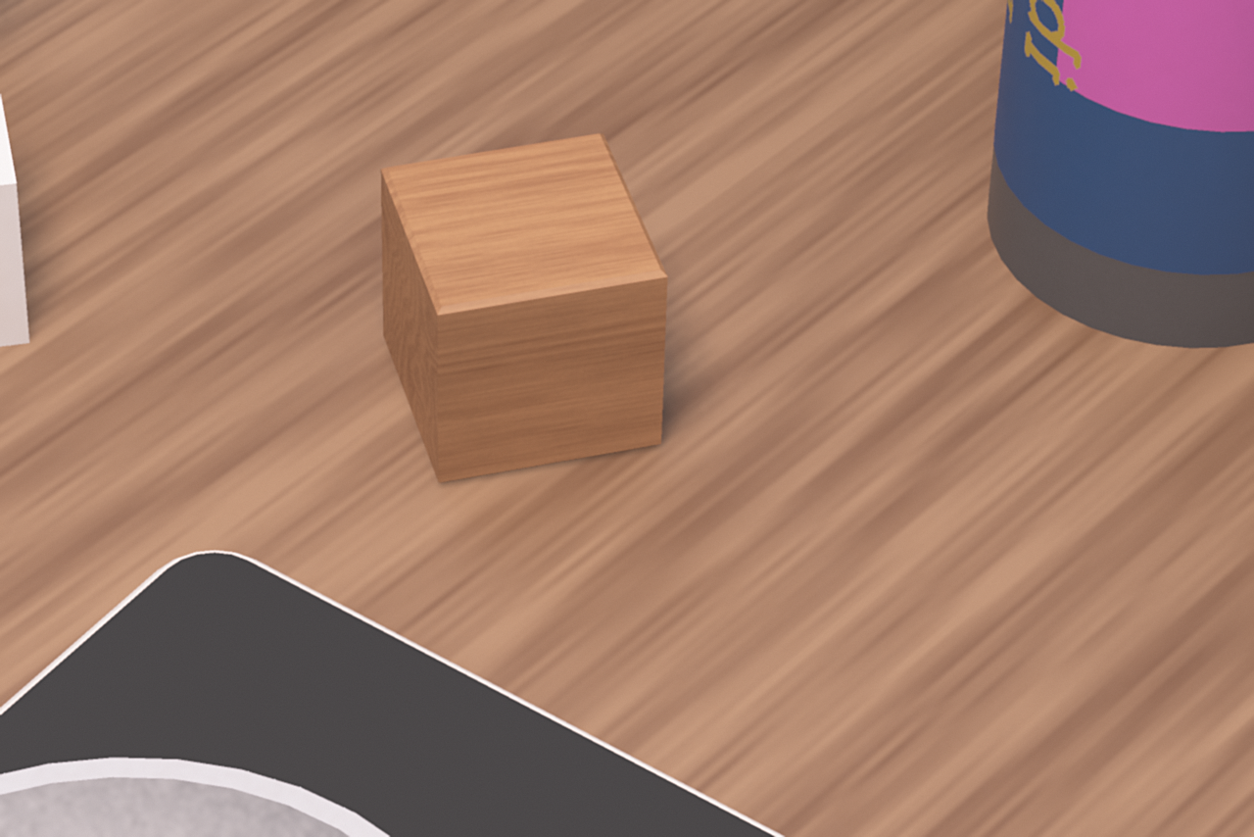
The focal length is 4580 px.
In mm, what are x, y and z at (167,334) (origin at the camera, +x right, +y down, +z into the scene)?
(-71, -13, 708)

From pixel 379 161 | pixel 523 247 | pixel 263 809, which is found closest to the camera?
pixel 263 809

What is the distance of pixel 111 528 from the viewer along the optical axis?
675mm

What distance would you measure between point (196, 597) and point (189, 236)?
0.091 meters

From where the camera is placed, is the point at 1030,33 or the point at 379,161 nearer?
the point at 1030,33

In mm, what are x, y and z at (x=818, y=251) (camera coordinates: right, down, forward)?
(30, -26, 726)

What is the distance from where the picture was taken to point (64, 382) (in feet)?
2.293

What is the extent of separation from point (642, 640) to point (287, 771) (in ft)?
0.199

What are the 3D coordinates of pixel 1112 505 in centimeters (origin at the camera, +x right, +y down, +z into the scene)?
(7.2, 1.3, 68.4)

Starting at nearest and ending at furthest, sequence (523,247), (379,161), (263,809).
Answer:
(263,809) → (523,247) → (379,161)

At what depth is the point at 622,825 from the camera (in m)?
0.622

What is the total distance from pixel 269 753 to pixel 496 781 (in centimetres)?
3.2

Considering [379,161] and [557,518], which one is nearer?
[557,518]

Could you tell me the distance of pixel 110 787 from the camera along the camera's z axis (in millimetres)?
523

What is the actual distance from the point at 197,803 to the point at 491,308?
154 mm

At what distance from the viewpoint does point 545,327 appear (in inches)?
26.31

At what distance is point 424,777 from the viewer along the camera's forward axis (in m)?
0.628

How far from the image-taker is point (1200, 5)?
0.668 m

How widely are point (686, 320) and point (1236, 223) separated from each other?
0.284 ft

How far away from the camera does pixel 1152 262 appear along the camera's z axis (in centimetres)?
70.1

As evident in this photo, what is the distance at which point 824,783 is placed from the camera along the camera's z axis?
25.20 inches

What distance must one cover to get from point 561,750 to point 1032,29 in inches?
5.50

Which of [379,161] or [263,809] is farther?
[379,161]
